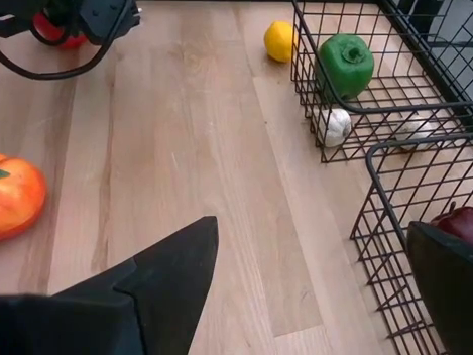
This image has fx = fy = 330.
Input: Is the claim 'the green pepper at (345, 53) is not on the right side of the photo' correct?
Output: No.
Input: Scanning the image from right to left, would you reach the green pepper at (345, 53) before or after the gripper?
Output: Before.
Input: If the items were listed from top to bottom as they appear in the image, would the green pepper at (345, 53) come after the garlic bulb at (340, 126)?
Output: No.
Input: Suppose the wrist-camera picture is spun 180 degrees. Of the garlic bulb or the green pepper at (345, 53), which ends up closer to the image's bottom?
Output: The green pepper.
